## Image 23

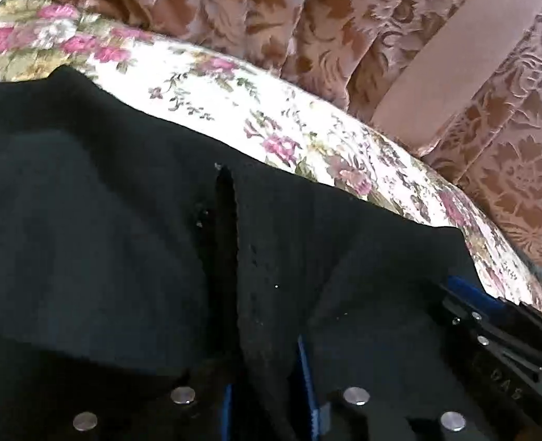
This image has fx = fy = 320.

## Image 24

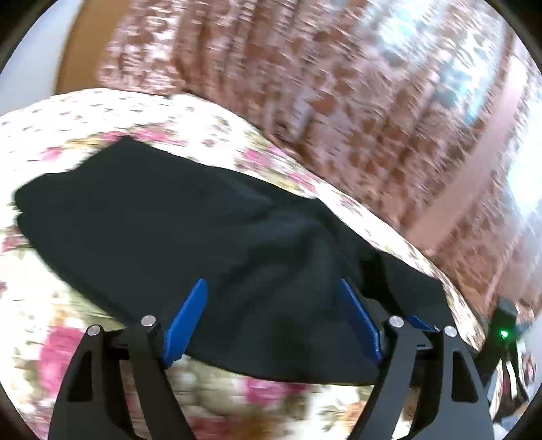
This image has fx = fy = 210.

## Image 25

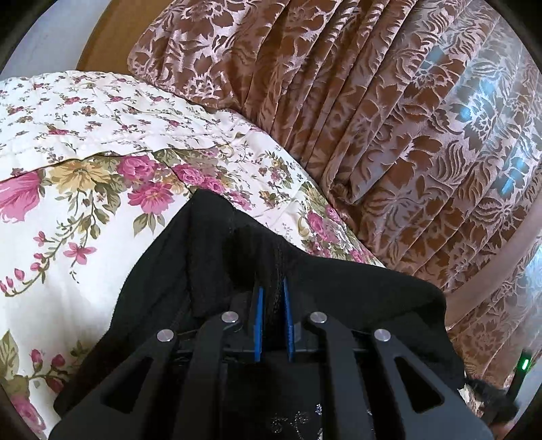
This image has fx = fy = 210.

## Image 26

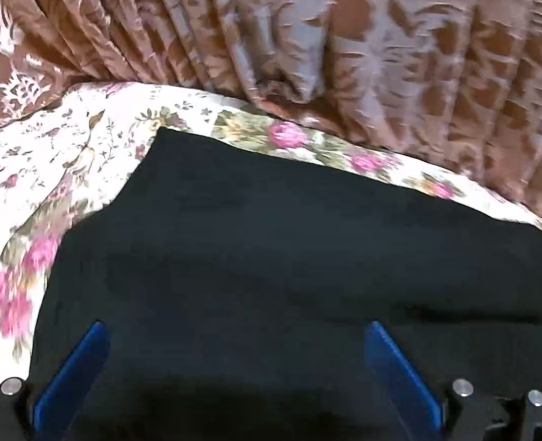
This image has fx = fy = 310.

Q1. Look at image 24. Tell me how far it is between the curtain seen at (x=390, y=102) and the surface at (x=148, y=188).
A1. 49.2 cm

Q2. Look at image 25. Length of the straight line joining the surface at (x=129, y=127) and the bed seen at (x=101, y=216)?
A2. 15.3 cm

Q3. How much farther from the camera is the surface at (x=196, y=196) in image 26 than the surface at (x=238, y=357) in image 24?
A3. 14.0 cm

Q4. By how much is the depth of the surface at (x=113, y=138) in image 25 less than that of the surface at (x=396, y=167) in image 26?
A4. 21.1 cm

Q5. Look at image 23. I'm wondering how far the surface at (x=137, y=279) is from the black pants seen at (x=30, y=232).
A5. 4.7 cm

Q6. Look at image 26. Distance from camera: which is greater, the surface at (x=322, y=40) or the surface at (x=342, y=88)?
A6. the surface at (x=342, y=88)

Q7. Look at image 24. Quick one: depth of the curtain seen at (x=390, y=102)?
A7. 35.0 cm

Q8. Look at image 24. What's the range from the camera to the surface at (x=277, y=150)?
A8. 49.4 cm

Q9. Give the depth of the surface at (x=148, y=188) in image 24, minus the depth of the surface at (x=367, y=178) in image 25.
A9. -19.2 cm

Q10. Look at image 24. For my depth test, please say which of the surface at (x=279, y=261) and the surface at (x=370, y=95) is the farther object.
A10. the surface at (x=370, y=95)

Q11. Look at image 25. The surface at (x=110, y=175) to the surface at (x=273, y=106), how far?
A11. 34.2 cm

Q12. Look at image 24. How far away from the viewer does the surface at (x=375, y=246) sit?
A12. 37.4 cm

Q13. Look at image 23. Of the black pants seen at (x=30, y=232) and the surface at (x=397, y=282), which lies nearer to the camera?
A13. the black pants seen at (x=30, y=232)

